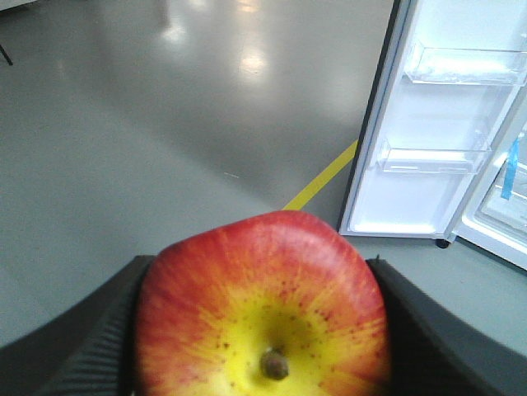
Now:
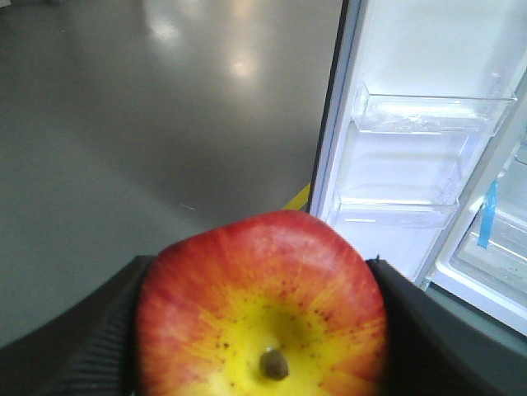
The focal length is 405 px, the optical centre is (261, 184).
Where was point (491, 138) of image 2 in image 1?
[520, 88]
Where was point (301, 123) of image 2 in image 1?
[327, 103]
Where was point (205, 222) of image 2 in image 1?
[248, 187]
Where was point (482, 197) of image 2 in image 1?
[505, 153]
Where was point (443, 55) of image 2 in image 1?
[482, 18]
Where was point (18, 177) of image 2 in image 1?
[74, 150]
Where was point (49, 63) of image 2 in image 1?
[87, 51]
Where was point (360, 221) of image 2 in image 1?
[403, 170]
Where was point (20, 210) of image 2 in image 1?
[81, 177]
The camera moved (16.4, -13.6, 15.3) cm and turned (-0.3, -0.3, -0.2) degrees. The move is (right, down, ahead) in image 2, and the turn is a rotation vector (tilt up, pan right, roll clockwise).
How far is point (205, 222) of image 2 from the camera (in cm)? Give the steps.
Match in image 1: (248, 187)
Lens distortion: small
With the camera's turn undone = (248, 187) rotated by (0.3, 0.3, 0.2) degrees = (250, 185)
Parallax in x = 250 − 205 = 45 px
Pixels from centre = 250 − 261 = -11 px
Depth = (focal length × move right − pixels from centre × move ahead) / parallax = (405 × 16.4 − (-11) × 15.3) / 45 = (6642 − (-168.3)) / 45 = 6810.3 / 45 = 151.3 cm
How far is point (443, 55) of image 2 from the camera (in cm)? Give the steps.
Match in image 1: (482, 18)
Lens distortion: small
With the camera's turn undone = (482, 18) rotated by (0.3, 0.3, 0.2) degrees = (486, 16)
Parallax in x = 486 − 443 = 43 px
Pixels from centre = 486 − 261 = 225 px
Depth = (focal length × move right − pixels from centre × move ahead) / parallax = (405 × 16.4 − 225 × 15.3) / 43 = (6642 − 3442.5) / 43 = 3199.5 / 43 = 74.4 cm
